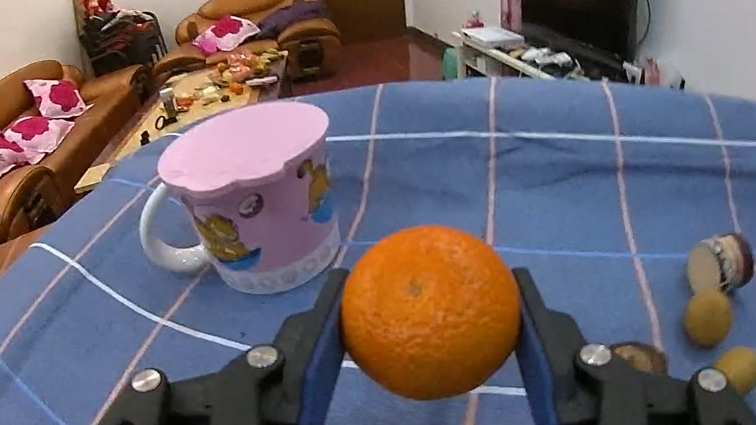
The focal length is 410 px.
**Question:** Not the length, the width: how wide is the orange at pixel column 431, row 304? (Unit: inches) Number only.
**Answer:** 1.7

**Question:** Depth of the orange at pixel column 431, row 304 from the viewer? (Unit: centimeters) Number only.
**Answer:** 8.8

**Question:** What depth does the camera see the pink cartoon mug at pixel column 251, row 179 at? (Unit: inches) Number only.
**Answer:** 6.7

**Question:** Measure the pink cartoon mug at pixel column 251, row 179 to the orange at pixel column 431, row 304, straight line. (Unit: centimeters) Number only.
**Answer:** 11.8

